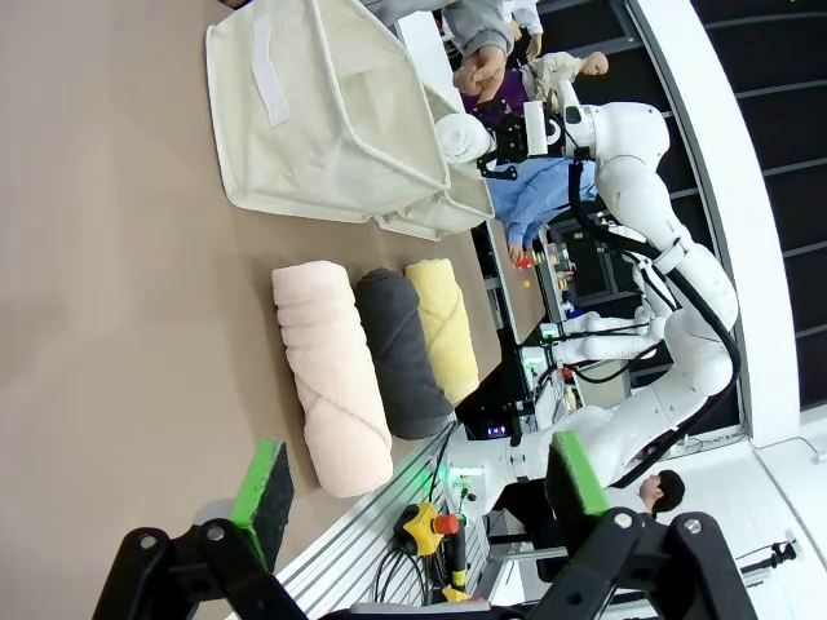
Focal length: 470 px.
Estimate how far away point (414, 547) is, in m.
0.788
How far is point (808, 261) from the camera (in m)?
3.121
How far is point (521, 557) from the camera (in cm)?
115.6
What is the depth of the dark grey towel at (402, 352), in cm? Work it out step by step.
Real size ≈ 20.6 cm
Edge pixels: (380, 268), (425, 435)
Size in pixels = √((425 - 380)² + (435 - 268)²) = 173 px
Depth = focal length × real size / size in pixels = 470 × 20.6 / 173 = 56.0 cm
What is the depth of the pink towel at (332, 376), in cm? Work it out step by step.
Real size ≈ 21.2 cm
Edge pixels: (305, 264), (361, 493)
Size in pixels = √((361 - 305)² + (493 - 264)²) = 236 px
Depth = focal length × real size / size in pixels = 470 × 21.2 / 236 = 42.2 cm
